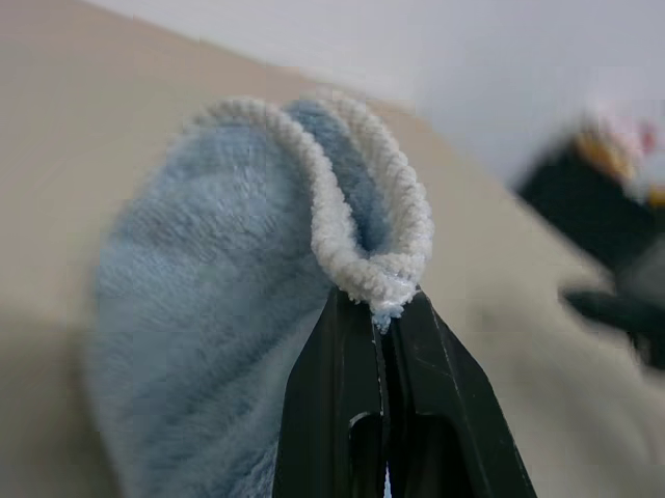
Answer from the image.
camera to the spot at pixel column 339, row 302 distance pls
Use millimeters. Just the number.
73
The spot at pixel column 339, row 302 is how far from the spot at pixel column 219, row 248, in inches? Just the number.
2.2
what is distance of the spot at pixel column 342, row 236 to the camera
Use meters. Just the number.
0.088
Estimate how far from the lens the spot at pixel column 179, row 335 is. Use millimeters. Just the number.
116
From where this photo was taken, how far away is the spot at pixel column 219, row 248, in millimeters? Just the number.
118
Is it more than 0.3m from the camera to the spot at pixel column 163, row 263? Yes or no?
no
